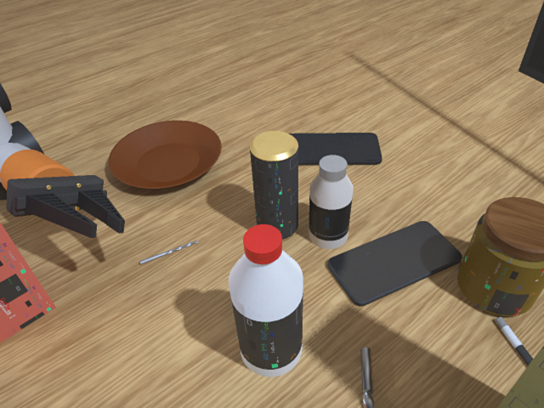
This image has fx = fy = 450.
Compare the bottle located at <267, 303> with the phone located at <393, 262>: which one is closer to the camera?

The bottle

What distance is the spot at <146, 95> from the camera at?

837 mm

What's the range from the camera to the spot at <29, 115>?

803 mm

Work out how far the phone located at <393, 262> is from the bottle located at <267, 303>.

220 mm

the depth at the spot at <40, 297>?

480 mm

Are the camera and the spot at <414, 89> separated by more than 2000 mm?

No

Which is at a greater distance from the camera, the spot at <310, 308> or the spot at <104, 406>?

The spot at <310, 308>

Range to the spot at <373, 248>?

536 mm

